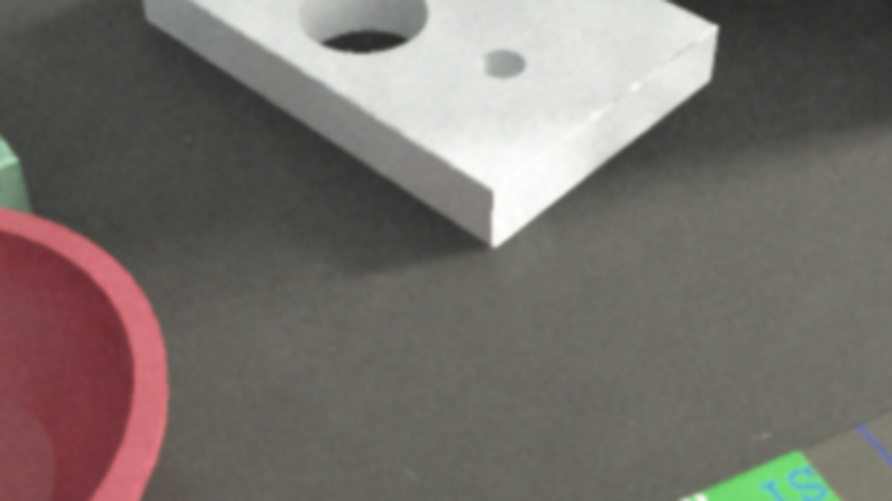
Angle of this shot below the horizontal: 45 deg
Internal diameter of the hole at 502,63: 0.01 meters
